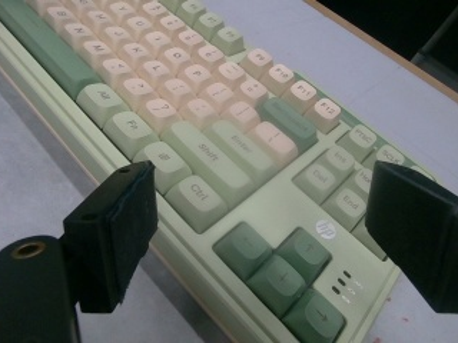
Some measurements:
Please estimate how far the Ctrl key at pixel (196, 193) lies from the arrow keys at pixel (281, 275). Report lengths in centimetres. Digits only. 5
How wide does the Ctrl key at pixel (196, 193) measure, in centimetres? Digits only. 2
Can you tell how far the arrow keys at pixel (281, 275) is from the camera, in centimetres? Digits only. 12
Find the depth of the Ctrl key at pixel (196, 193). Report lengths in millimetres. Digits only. 132
